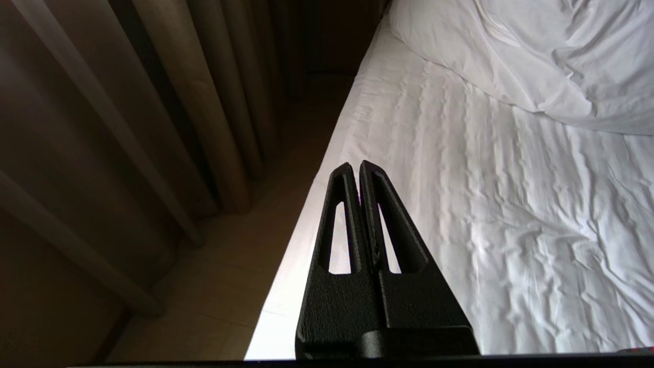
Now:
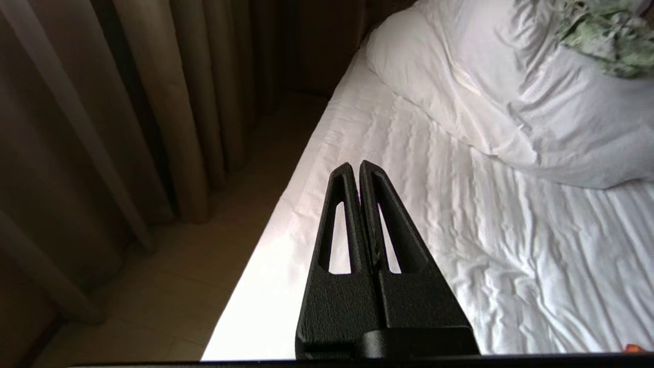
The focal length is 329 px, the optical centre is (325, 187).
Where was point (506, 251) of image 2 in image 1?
[561, 214]
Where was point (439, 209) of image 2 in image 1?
[481, 176]
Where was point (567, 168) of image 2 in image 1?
[629, 116]
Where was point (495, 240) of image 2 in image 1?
[548, 204]
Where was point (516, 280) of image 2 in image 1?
[574, 244]
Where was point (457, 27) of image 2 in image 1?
out of view
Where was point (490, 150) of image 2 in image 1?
[536, 106]
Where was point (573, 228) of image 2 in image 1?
[642, 183]
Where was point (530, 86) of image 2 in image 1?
[578, 27]
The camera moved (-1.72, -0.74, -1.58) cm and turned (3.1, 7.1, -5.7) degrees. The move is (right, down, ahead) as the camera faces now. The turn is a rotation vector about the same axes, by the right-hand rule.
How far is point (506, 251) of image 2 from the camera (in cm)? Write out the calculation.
Same point in image 1: (561, 214)
Lens distortion: small
Without the rotation = (561, 214) rotated by (-3.1, -7.1, 5.7) degrees = (501, 249)
Parallax in x = 501 - 506 = -5 px, too small to triangulate
Estimated depth ~ 74.2 cm
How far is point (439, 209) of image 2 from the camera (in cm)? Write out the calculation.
Same point in image 1: (481, 176)
Lens distortion: small
Without the rotation = (481, 176) rotated by (-3.1, -7.1, 5.7) degrees = (433, 207)
Parallax in x = 433 - 439 = -6 px, too small to triangulate
Estimated depth ~ 81.1 cm
